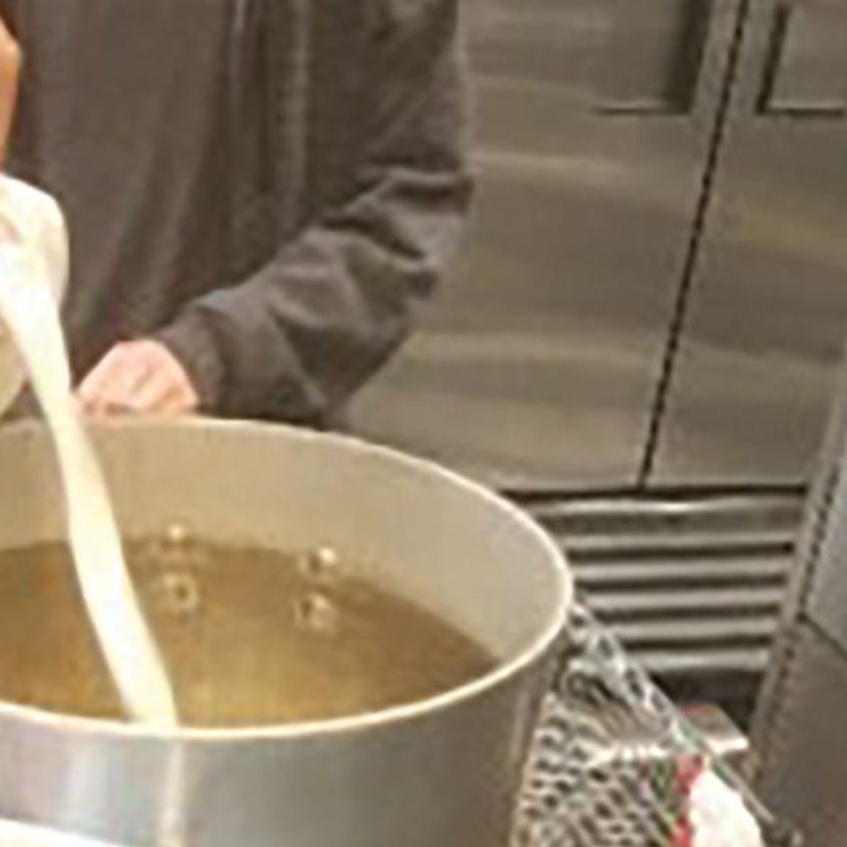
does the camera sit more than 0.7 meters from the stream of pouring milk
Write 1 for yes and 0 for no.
1
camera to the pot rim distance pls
Around 1.16 meters.
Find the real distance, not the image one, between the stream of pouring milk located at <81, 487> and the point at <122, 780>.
~0.24 meters
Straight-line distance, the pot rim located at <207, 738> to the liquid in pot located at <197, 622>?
Close to 0.32 meters.
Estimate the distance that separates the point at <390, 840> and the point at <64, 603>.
Around 0.29 meters.
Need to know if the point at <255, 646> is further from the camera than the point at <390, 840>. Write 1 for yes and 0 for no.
1
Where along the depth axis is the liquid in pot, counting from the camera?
Close to 1.47 meters.
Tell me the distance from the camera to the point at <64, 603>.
I'd say 1.46 meters.
